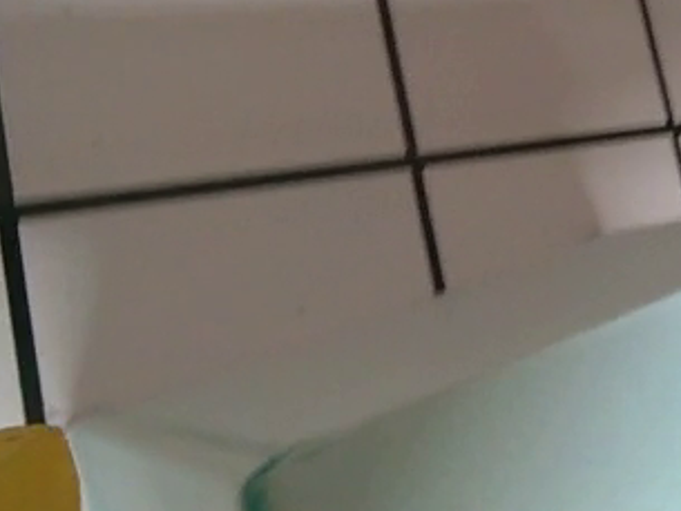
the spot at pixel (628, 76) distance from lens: 272 mm
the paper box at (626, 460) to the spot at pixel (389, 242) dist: 113 mm
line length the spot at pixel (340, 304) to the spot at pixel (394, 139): 46 mm
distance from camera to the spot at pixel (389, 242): 229 mm
